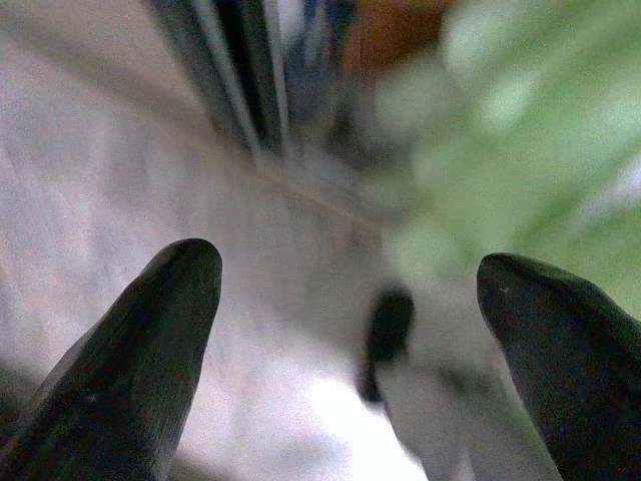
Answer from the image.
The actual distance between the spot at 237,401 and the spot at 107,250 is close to 336 mm.
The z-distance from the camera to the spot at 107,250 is 671 mm.
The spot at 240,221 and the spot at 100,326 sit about 598 mm from each other.
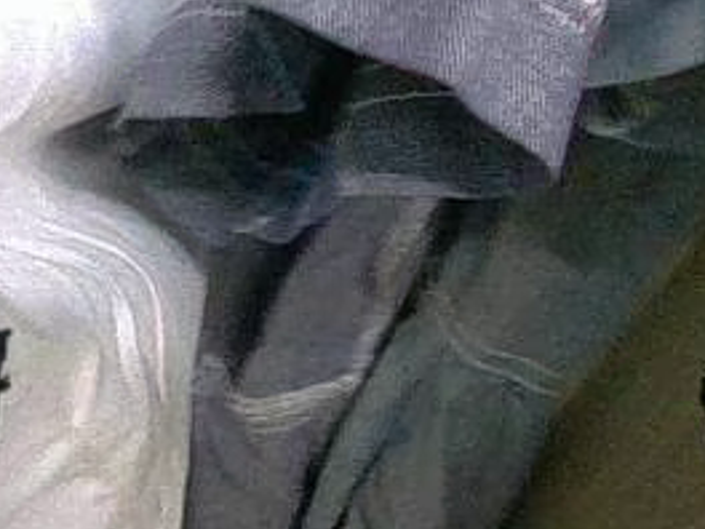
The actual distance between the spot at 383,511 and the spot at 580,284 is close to 81 mm.
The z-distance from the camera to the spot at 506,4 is 122 mm.
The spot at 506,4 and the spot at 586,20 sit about 12 mm from each other.
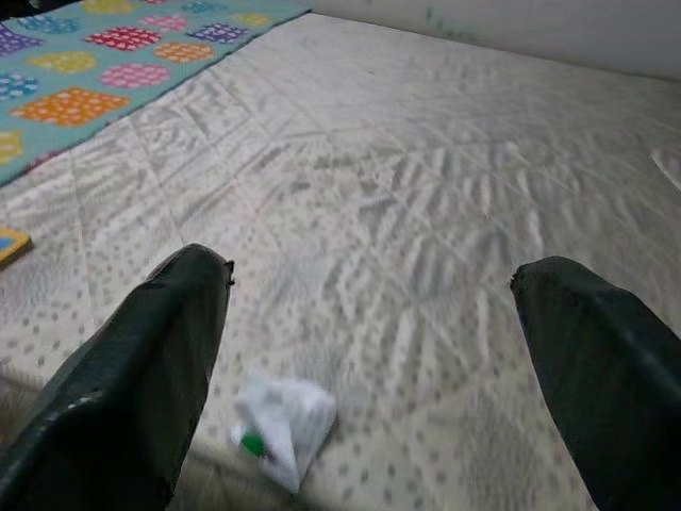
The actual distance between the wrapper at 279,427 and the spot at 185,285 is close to 246 mm.
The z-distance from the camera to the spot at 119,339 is 62 mm.
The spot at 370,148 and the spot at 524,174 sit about 252 mm from each other.
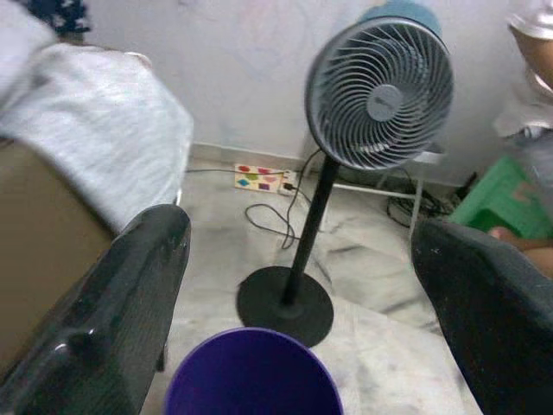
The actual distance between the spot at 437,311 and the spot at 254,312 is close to 945 mm.
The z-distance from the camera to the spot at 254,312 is 990 mm.
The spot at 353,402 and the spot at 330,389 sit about 349 mm from each other.
